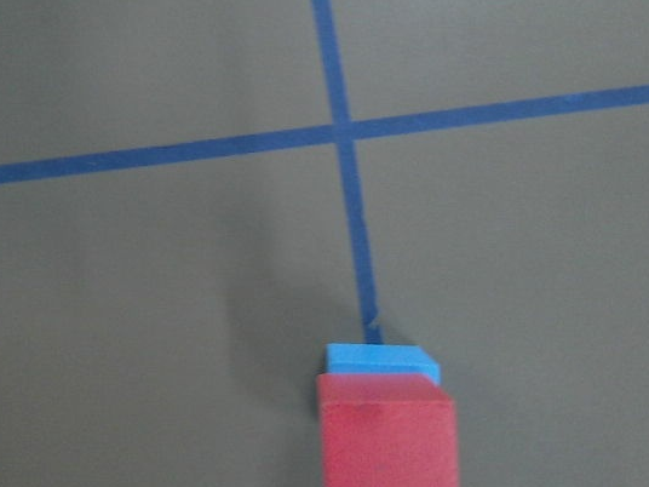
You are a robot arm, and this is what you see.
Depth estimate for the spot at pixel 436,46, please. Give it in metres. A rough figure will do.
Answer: From where the picture was taken, the spot at pixel 436,46 is about 0.32 metres away.
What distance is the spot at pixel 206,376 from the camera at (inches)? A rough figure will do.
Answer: The camera sees the spot at pixel 206,376 at a depth of 12 inches.
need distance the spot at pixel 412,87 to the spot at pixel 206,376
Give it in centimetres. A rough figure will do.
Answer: Measured point to point, the spot at pixel 412,87 and the spot at pixel 206,376 are 20 centimetres apart.
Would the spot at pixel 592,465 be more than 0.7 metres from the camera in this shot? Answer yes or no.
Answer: No.
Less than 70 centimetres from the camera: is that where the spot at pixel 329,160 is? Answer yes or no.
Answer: Yes.
